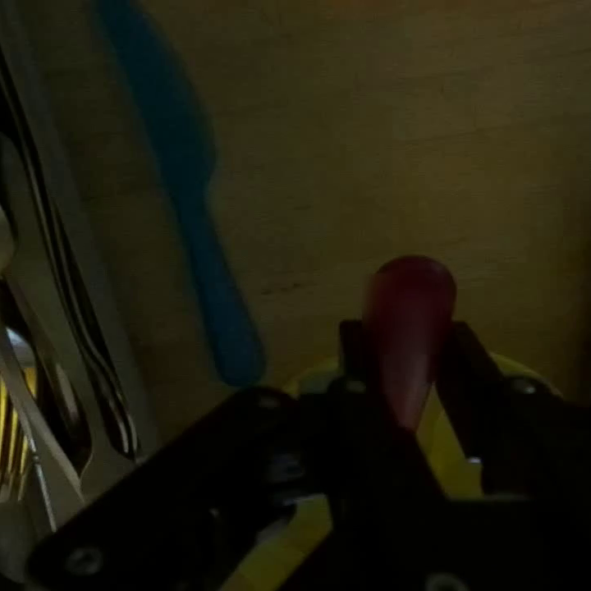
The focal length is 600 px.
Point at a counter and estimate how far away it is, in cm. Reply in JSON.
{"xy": [337, 165], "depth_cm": 23.9}
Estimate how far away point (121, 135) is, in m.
0.23
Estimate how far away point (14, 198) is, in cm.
21.0
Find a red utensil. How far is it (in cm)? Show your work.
Location: (413, 283)
Edge pixels: (368, 335), (441, 349)
Apparent size = √((441 − 368)² + (349 − 335)²) = 74 px
Actual size ≈ 1.9 cm
Distance from the camera = focal length × actual size / apparent size = 600 × 1.9 / 74 = 15.4 cm
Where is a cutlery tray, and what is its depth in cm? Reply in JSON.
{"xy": [82, 239], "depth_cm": 20.2}
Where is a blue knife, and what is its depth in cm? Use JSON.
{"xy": [180, 155], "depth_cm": 23.2}
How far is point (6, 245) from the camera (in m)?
0.21
